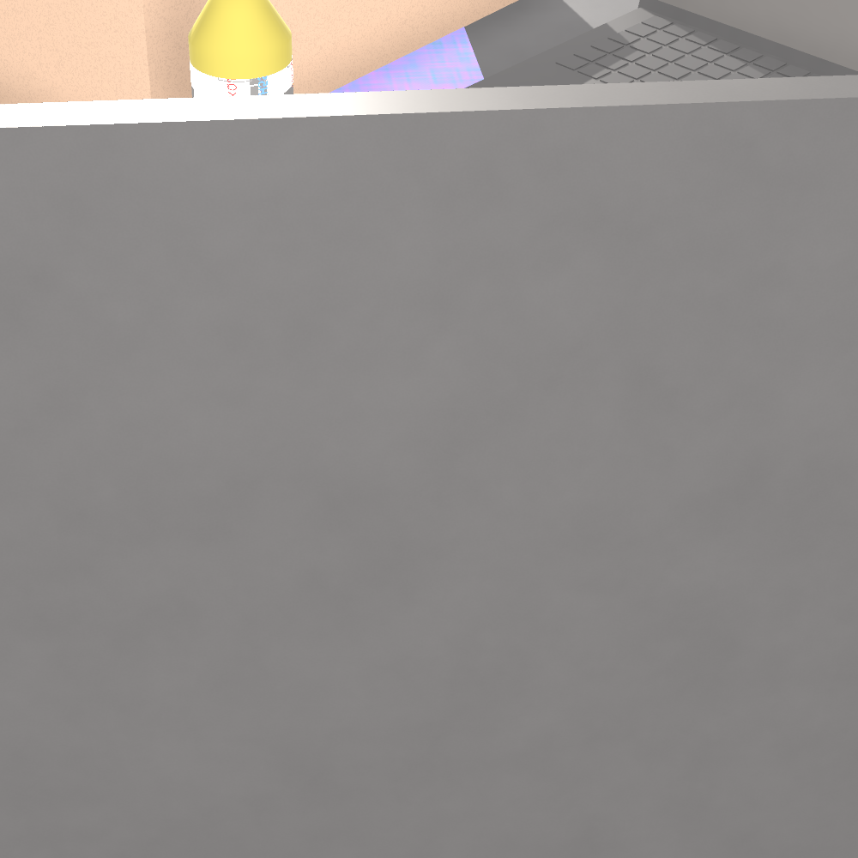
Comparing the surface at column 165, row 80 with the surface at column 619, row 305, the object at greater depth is the surface at column 165, row 80.
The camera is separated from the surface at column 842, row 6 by 110.0 centimetres.
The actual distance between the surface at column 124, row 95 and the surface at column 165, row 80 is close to 2.9 centimetres.
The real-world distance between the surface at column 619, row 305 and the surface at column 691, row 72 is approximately 45.9 centimetres.
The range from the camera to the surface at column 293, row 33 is 105.5 centimetres.
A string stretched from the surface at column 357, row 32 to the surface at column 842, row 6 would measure 32.1 centimetres.
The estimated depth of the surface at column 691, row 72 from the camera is 111.6 centimetres.
